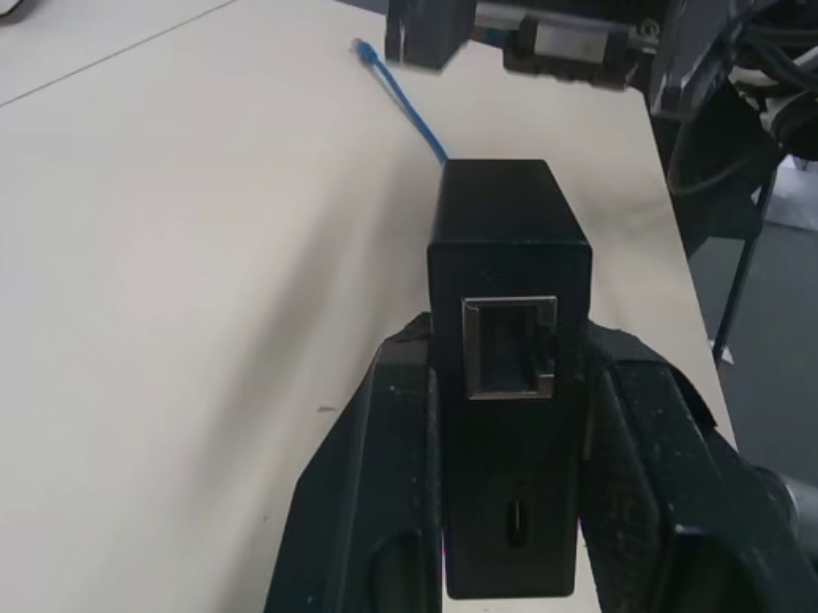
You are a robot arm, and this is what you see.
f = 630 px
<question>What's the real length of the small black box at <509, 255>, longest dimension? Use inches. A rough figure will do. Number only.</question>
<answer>3</answer>
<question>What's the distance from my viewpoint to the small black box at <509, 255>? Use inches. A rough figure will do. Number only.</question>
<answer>3</answer>
